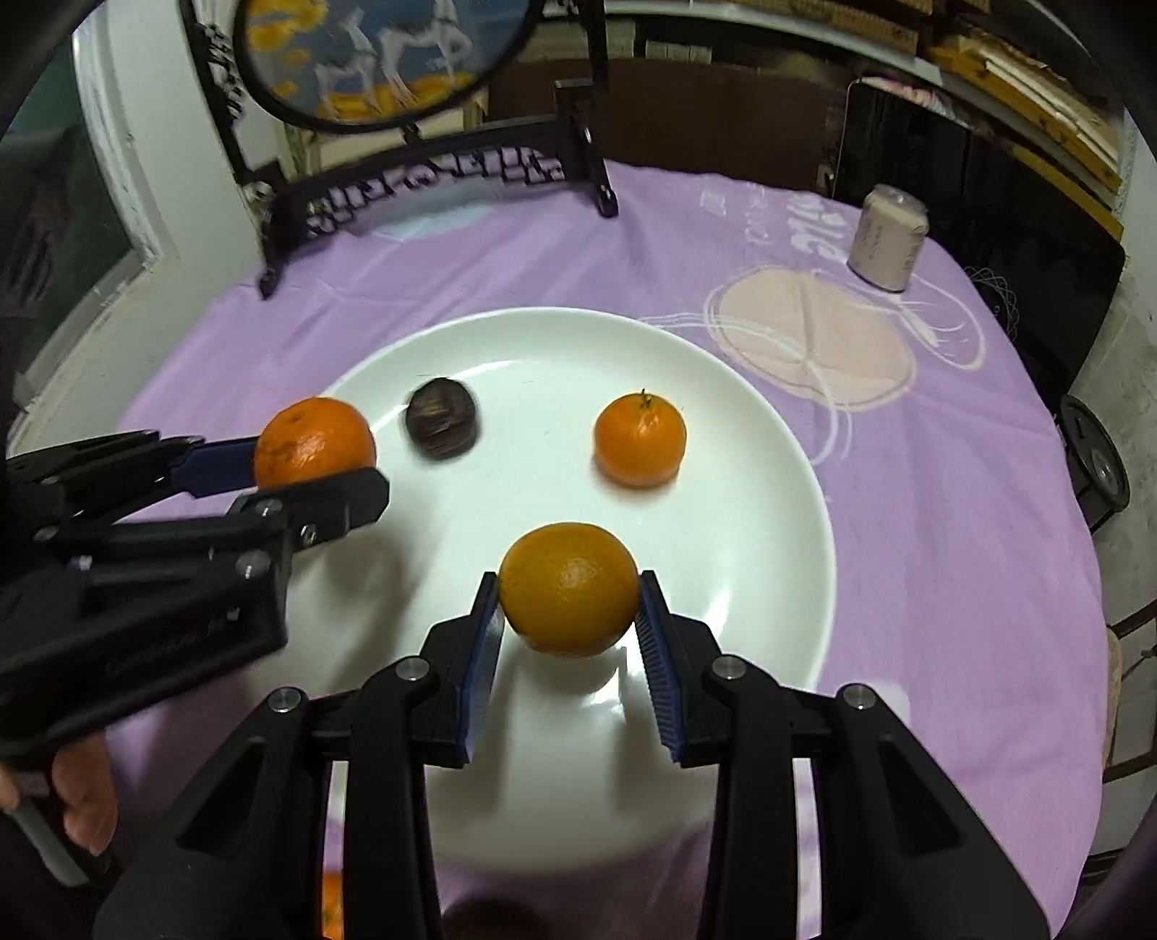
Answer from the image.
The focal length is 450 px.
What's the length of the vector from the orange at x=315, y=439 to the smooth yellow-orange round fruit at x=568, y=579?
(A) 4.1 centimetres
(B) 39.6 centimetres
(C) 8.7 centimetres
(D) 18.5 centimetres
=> (C)
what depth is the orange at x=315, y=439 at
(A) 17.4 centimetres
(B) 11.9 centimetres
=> (B)
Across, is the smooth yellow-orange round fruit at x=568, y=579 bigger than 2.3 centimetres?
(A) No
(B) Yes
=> (B)
